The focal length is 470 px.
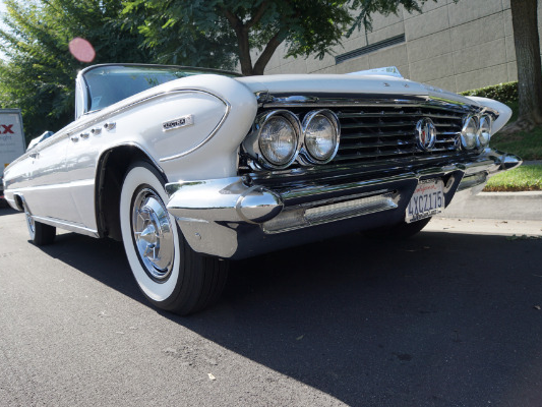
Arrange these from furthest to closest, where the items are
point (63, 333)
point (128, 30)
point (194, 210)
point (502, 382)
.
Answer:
point (128, 30), point (63, 333), point (194, 210), point (502, 382)

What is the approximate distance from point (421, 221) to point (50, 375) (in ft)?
9.69

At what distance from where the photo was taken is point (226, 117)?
2.07m

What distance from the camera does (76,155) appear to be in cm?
340

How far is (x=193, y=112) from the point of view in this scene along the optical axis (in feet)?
7.27

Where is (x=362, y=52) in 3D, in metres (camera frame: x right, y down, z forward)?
(3.37, -5.56, 17.29)

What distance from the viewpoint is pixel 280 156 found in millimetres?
2223

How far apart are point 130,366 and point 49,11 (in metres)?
15.1

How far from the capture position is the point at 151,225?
111 inches

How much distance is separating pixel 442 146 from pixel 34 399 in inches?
108

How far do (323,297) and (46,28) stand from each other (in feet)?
53.5

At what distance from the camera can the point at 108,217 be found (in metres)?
3.25

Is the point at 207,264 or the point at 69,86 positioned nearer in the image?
the point at 207,264

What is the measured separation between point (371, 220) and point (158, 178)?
1181 millimetres

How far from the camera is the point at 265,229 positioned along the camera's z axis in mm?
2131

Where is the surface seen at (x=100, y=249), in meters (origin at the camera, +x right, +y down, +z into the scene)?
(-1.84, 0.50, 5.03)

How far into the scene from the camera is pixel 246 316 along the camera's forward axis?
2677mm

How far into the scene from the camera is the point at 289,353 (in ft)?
7.21

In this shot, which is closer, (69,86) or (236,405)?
(236,405)

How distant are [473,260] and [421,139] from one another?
1.07m

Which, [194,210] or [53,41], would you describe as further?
[53,41]

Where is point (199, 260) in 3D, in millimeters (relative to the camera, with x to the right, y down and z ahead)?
(-379, 306, 2489)

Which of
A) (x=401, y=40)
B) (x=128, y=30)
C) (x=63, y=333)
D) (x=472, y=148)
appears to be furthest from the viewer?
(x=401, y=40)
